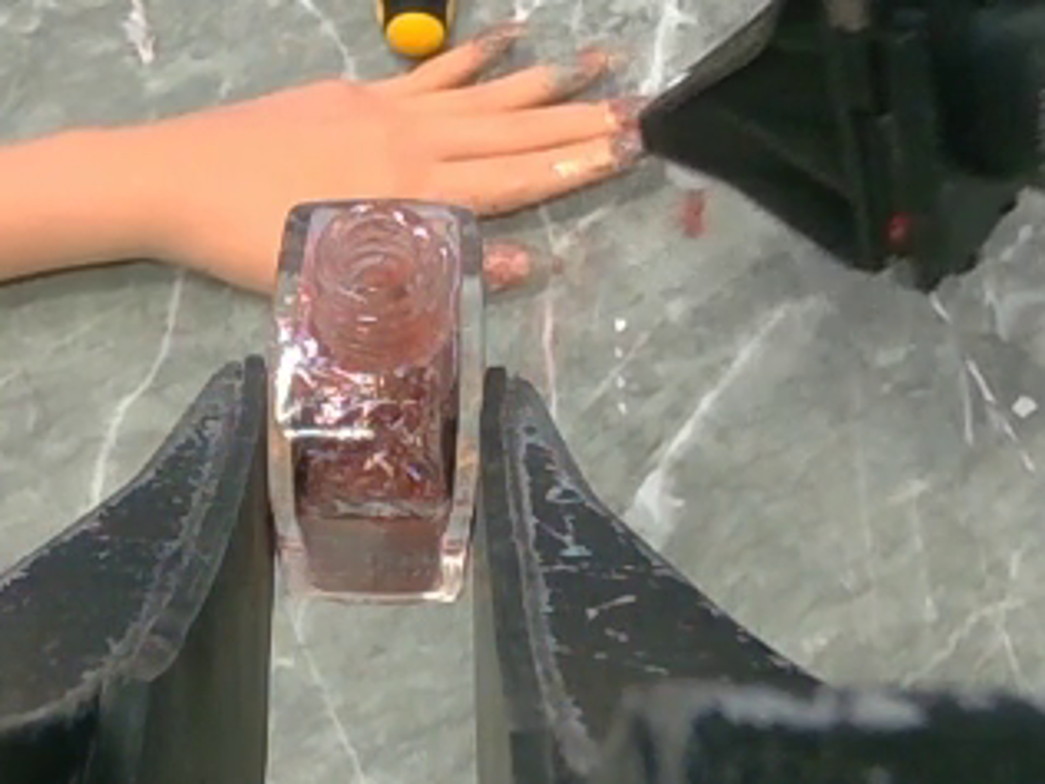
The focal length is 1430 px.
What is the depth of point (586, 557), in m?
0.101
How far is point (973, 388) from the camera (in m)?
0.449
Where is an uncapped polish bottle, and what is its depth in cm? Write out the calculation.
Pixel: (378, 392)
Opposite edges: (378, 203), (378, 600)
Size in the image = 600 - 203 = 397 px
Actual size: about 4.0 cm
Distance from the camera = focal length * actual size / size in the image = 1430 * 4.0 / 397 = 14.4 cm
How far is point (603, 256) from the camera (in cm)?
47.9
